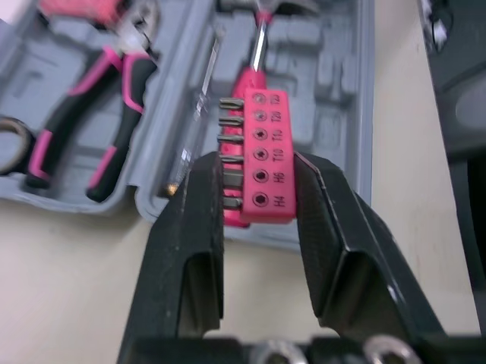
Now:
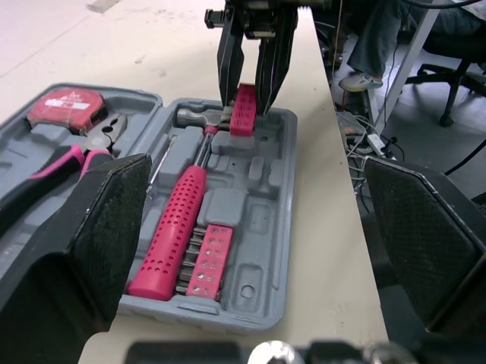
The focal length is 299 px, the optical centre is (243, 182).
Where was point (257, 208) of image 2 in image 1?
[325, 118]
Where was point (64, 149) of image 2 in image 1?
[98, 54]
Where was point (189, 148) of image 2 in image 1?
[242, 44]
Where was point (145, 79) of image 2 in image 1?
out of view
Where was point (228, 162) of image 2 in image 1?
[289, 61]
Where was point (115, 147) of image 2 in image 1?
[154, 48]
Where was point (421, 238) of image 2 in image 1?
on the gripper
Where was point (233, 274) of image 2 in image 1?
hidden
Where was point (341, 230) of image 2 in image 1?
[419, 141]
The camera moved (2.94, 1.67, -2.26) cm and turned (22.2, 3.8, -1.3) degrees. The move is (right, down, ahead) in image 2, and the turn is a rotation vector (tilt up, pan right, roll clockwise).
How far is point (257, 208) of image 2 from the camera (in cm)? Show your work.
Same point in image 1: (325, 118)
Lens distortion: small
With the camera's turn undone = (325, 118) rotated by (-22.2, -3.8, 1.3) degrees = (304, 237)
Shift in x = 304 − 257 = 47 px
Pixels from centre = 304 − 243 = 61 px
Depth = (focal length × move right − pixels from centre × move ahead) / shift = (299 × 2.94 − 61 × (-2.26)) / 47 = (879.06 − (-137.86)) / 47 = 1016.92 / 47 = 21.6 cm
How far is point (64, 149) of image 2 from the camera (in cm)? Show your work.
Same point in image 1: (98, 54)
Lens distortion: small
With the camera's turn undone = (98, 54) rotated by (-22.2, -3.8, 1.3) degrees = (88, 172)
Shift in x = 88 − 64 = 24 px
Pixels from centre = 88 − 243 = -155 px
Depth = (focal length × move right − pixels from centre × move ahead) / shift = (299 × 2.94 − (-155) × (-2.26)) / 24 = (879.06 − 350.3) / 24 = 528.76 / 24 = 22.0 cm
